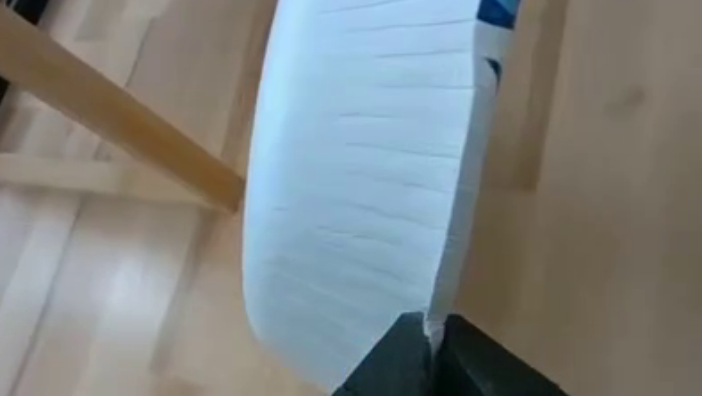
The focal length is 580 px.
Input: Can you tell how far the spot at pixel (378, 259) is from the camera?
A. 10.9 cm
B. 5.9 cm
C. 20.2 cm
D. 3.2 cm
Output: A
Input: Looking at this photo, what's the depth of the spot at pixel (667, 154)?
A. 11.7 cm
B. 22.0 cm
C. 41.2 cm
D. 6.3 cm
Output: B
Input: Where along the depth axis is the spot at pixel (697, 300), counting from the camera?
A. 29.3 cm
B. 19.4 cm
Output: B
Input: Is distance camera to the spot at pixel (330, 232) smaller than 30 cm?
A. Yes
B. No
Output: A
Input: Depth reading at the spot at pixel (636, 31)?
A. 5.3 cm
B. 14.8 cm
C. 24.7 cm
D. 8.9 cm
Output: C
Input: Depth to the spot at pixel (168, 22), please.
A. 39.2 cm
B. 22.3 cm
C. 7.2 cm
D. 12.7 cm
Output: A
